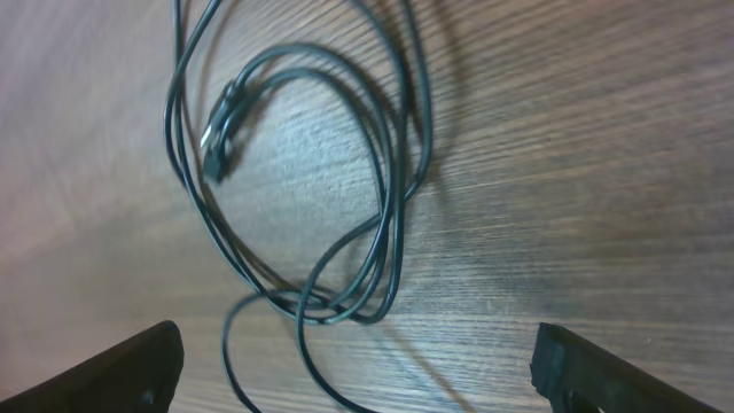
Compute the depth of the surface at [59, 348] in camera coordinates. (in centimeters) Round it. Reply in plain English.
I'd estimate 40 centimeters.
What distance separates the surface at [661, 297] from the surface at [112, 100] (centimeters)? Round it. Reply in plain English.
I'd say 28 centimeters.
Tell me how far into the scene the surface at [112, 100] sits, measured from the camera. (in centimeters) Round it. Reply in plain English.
Estimated at 22 centimeters.
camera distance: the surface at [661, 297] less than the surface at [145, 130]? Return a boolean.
True
